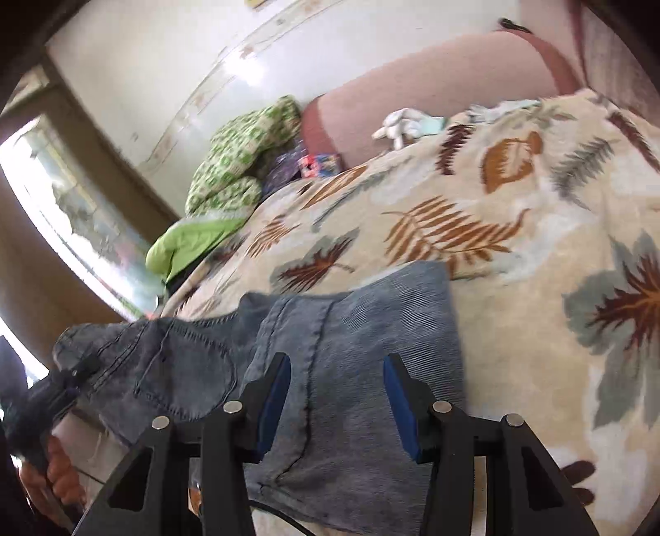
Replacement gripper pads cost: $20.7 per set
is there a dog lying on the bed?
No, there's no dog on the bed.

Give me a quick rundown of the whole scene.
A bed with a leaf-print cover fills most of the view, with a grey denim garment lying on it in front of two black gripper fingers with blue pads. A pink cushioned headboard or bolster is at the back, with a pile of green and patterned fabric at the far left side. There's a bright window on the left and a hand holding a black device at the lower left.

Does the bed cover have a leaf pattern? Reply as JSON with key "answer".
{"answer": "yes"}

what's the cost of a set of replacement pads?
$20.7 per set

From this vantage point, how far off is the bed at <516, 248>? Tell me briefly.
From where the picture was taken, the bed at <516, 248> is about 7.0 inches away.

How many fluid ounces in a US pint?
A US pint is 16 US fluid ounces.

